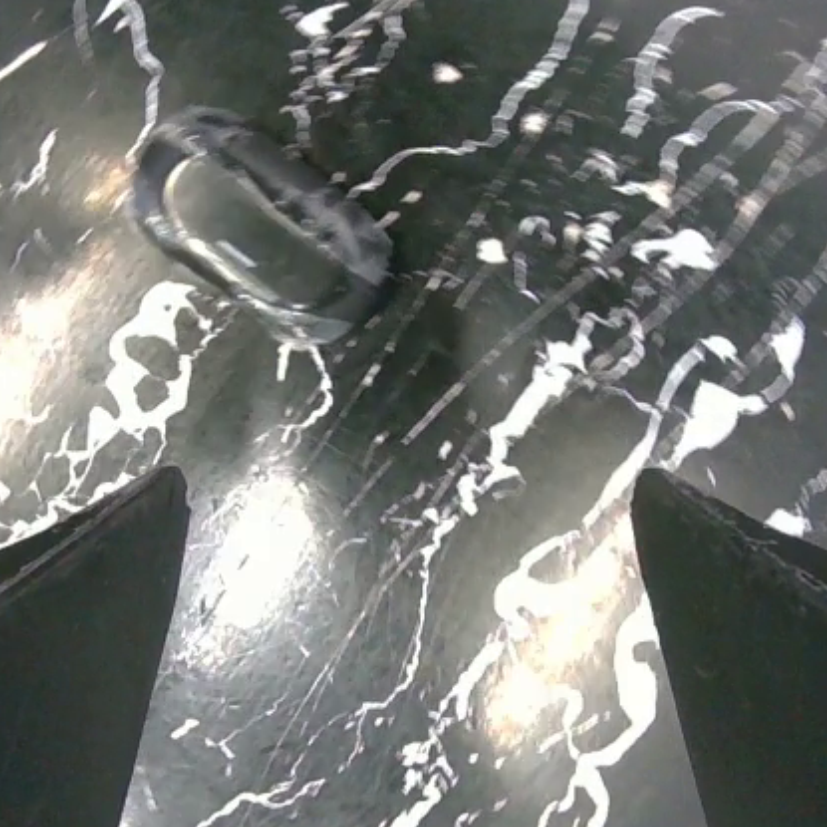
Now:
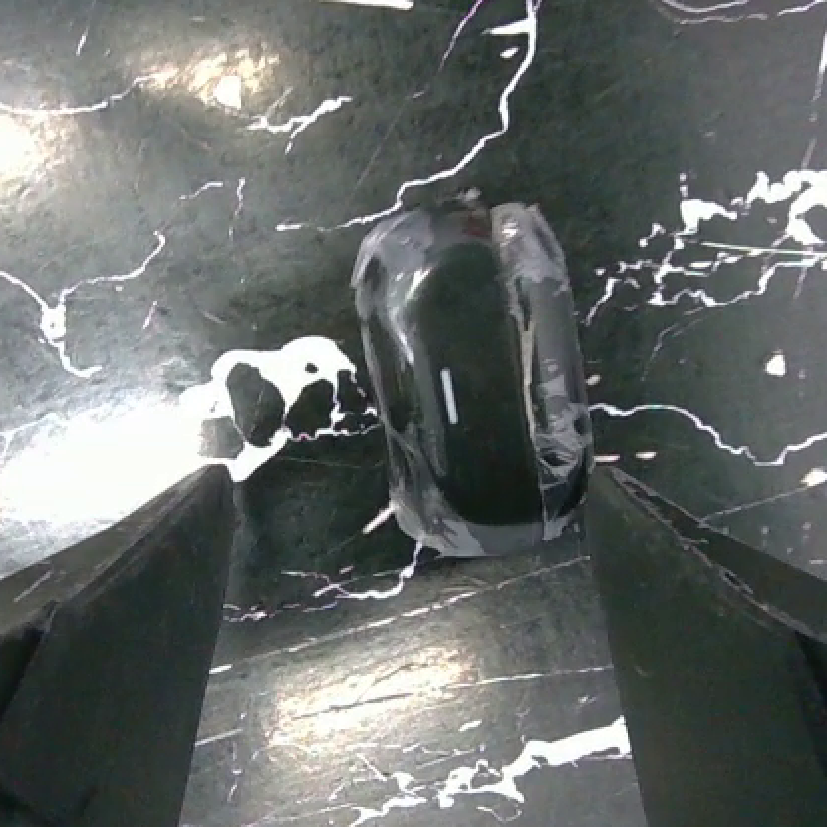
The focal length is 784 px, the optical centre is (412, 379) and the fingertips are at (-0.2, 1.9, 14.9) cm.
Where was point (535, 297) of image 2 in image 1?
[234, 151]
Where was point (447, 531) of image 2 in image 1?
[309, 329]
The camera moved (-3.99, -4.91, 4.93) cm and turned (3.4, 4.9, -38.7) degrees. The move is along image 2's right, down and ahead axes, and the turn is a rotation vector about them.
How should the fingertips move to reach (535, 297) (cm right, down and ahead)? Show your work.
Same point in image 1: (234, 151)
Lens distortion: small
Without the rotation = (234, 151) rotated by (-3.4, -4.9, 38.7) degrees = (339, 112)
Parallax in x = 339 - 535 = -196 px
Pixels from centre = 339 - 412 = -73 px
Depth = (focal length * move right - pixels from centre * move ahead) / parallax = (784 * (-3.99) - (-73) * 4.93) / (-196) = (-3128.16 - (-359.89)) / (-196) = -2768.27 / (-196) = 14.1 cm
Right of the camera = (x - centre x) * depth / focal length = (535 - 412) * 14.1 / 784 = 2.2 cm
Down from the camera = (y - centre y) * depth / focal length = (297 - 379) * 14.1 / 784 = -1.5 cm
From the fingertips = (right, down, depth) - fingertips = (2.2, -1.5, 14.1) - (-0.2, 1.9, 14.9) = (2.4, -3.4, -0.8) cm
Between the fingers? no
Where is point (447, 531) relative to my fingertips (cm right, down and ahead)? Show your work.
Same point in image 1: (309, 329)
Lens distortion: small
Without the rotation = (309, 329) rotated by (-3.4, -4.9, 38.7) degrees = (285, 296)
Parallax in y = 296 - 531 = -235 px
Pixels from centre = 296 - 379 = -83 px
Depth = (focal length * move down - pixels from centre * move ahead) / parallax = (784 * (-4.91) - (-83) * 4.93) / (-235) = (-3849.44 - (-409.19)) / (-235) = -3440.25 / (-235) = 14.6 cm
Right of the camera = (x - centre x) * depth / focal length = (447 - 412) * 14.6 / 784 = 0.7 cm
Down from the camera = (y - centre y) * depth / focal length = (531 - 379) * 14.6 / 784 = 2.8 cm
From the fingertips = (right, down, depth) - fingertips = (0.7, 2.8, 14.6) - (-0.2, 1.9, 14.9) = (0.9, 0.9, -0.3) cm
Between the fingers? yes
